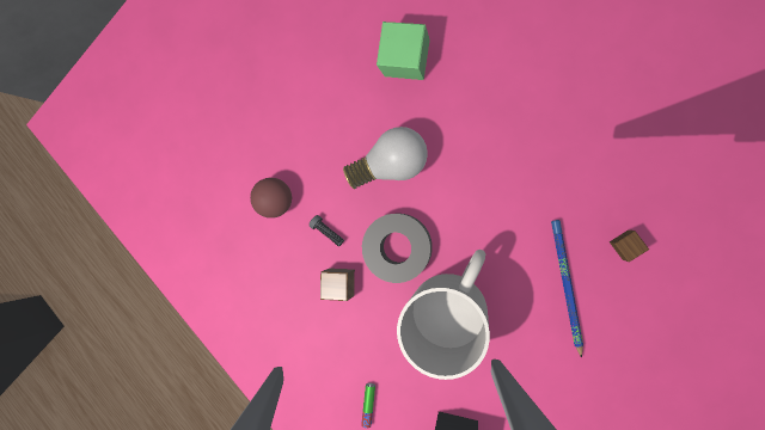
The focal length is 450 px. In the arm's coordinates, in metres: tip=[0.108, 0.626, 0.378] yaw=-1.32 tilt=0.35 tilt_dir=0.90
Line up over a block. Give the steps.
Block: at (337, 284)
Spot straight below the gripper: (446, 264)
Error right in the image ≈ -0.107 m
Error up in the image ≈ -0.016 m
Image right, in the arm's axes = (cos(yaw), sin(yaw)) = (cos(-1.32), sin(-1.32)) = (0.248, -0.969)
Image up, in the arm's axes = (-sin(yaw), cos(yaw)) = (0.969, 0.248)
Move = error right × image right + error up × image up = -0.107 × (0.248, -0.969) + (-0.016) × (0.969, 0.248) = (-0.042, 0.100) m
New position = tip + move = (0.108, 0.626) + (-0.042, 0.100) = (0.066, 0.726) m
Distance to move = √((-0.042)² + 0.100²) = 0.108 m
Already lined up (within 0.02 m)? 0.108 ≥ 0.02, so no
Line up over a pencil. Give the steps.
Pencil: at (568, 286)
Spot straight below the gripper: (446, 264)
Error right in the image ≈ 0.115 m
Error up in the image ≈ -0.020 m
Image right, in the arm's axes = (cos(yaw), sin(yaw)) = (cos(-1.32), sin(-1.32)) = (0.248, -0.969)
Image up, in the arm's axes = (-sin(yaw), cos(yaw)) = (0.969, 0.248)
Move = error right × image right + error up × image up = 0.115 × (0.248, -0.969) + (-0.020) × (0.969, 0.248) = (0.009, -0.116) m
New position = tip + move = (0.108, 0.626) + (0.009, -0.116) = (0.117, 0.510) m
Distance to move = √(0.009² + (-0.116)²) = 0.116 m
Already lined up (within 0.02 m)? 0.116 ≥ 0.02, so no
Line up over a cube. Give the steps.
Cube: at (629, 245)
Spot straight below the gripper: (446, 264)
Error right in the image ≈ 0.164 m
Error up in the image ≈ 0.019 m
Image right, in the arm's axes = (cos(yaw), sin(yaw)) = (cos(-1.32), sin(-1.32)) = (0.248, -0.969)
Image up, in the arm's axes = (-sin(yaw), cos(yaw)) = (0.969, 0.248)
Move = error right × image right + error up × image up = 0.164 × (0.248, -0.969) + 0.019 × (0.969, 0.248) = (0.059, -0.154) m
New position = tip + move = (0.108, 0.626) + (0.059, -0.154) = (0.167, 0.472) m
Distance to move = √(0.059² + (-0.154)²) = 0.165 m
Already lined up (within 0.02 m)? 0.165 ≥ 0.02, so no
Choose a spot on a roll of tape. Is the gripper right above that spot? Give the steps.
Roll of tape: at (379, 256)
Spot straight below the gripper: (446, 264)
Error right in the image ≈ -0.065 m
Error up in the image ≈ 0.012 m
Image right, in the arm's axes = (cos(yaw), sin(yaw)) = (cos(-1.32), sin(-1.32)) = (0.248, -0.969)
Image up, in the arm's axes = (-sin(yaw), cos(yaw)) = (0.969, 0.248)
Move = error right × image right + error up × image up = -0.065 × (0.248, -0.969) + 0.012 × (0.969, 0.248) = (-0.004, 0.066) m
New position = tip + move = (0.108, 0.626) + (-0.004, 0.066) = (0.104, 0.692) m
Distance to move = √((-0.004)² + 0.066²) = 0.066 m
Lined up (within 0.02 m)? 0.066 ≥ 0.02, so no
